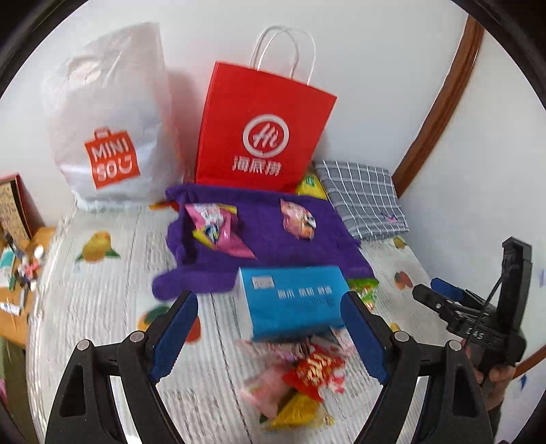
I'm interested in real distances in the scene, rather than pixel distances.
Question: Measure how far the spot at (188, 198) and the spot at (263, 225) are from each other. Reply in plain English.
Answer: The spot at (188, 198) and the spot at (263, 225) are 151 mm apart.

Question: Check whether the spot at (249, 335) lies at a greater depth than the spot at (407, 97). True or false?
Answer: false

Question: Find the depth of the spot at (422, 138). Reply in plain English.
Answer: From the lens, the spot at (422, 138) is about 529 mm away.

